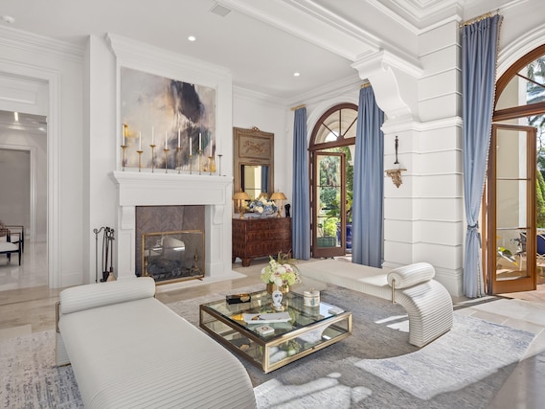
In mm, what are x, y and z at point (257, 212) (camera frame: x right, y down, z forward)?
(-298, 147, 6306)

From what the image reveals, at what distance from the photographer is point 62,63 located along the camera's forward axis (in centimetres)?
440

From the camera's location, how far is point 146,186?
14.3 ft

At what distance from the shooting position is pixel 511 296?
4.19 m

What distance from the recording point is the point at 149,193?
174 inches

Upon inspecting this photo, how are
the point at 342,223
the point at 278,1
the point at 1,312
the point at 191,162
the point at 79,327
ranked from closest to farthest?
1. the point at 79,327
2. the point at 278,1
3. the point at 1,312
4. the point at 191,162
5. the point at 342,223

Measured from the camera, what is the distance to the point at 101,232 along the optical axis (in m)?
4.28

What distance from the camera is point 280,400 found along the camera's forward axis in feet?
6.58

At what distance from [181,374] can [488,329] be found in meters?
2.95

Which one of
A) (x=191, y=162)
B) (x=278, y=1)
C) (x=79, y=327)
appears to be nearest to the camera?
(x=79, y=327)

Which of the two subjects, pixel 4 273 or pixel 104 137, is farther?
pixel 4 273

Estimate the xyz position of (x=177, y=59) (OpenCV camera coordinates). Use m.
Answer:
(-1.38, -2.11, 4.76)

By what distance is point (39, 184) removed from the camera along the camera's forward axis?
857 centimetres

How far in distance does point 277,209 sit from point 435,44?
3.75 meters

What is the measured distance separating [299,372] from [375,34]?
344 centimetres

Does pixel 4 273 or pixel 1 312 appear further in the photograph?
pixel 4 273

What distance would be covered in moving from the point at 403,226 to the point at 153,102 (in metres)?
3.84

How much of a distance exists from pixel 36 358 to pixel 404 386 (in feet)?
8.78

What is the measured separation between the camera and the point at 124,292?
8.18 ft

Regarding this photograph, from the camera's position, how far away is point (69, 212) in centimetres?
448

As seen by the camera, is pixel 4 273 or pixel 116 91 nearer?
pixel 116 91

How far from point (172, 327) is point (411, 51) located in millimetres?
4292

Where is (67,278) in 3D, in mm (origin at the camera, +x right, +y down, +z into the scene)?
(-2809, 1010, 4430)
